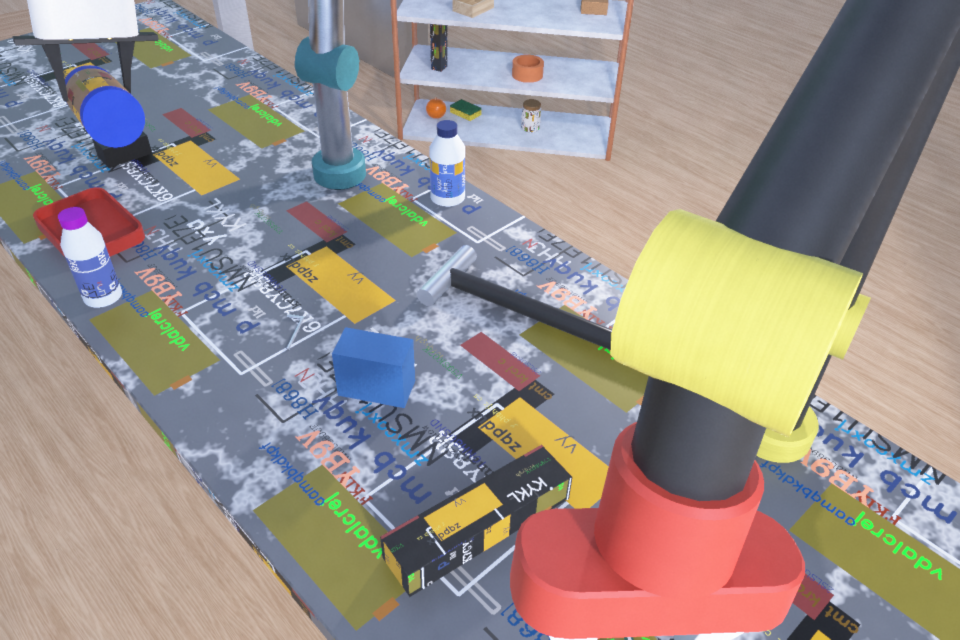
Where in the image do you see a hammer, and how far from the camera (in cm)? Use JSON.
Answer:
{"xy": [507, 299], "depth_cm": 105.5}

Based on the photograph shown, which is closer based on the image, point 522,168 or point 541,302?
point 541,302

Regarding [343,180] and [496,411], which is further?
[343,180]

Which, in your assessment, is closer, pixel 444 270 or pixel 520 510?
pixel 520 510

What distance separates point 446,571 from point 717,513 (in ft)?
1.664

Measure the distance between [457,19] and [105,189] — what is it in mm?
1503

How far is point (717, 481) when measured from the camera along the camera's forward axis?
0.320 meters

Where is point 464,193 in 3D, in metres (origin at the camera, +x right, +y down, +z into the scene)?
(-0.024, -0.194, 1.252)

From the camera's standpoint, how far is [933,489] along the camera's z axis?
0.874 metres

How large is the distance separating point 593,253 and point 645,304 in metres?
2.068

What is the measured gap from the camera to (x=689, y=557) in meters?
0.331

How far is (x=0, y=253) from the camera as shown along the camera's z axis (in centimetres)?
228.1

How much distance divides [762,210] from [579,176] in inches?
93.42

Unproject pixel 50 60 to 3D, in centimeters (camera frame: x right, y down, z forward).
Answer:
(-40.6, -24.5, 77.1)

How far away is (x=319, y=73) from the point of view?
114.4cm

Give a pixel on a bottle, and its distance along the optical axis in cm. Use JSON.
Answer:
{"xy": [104, 106], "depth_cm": 74.3}

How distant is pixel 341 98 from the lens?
1187 mm

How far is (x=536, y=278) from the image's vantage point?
1.120 m

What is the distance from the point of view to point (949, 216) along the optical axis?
2503 millimetres
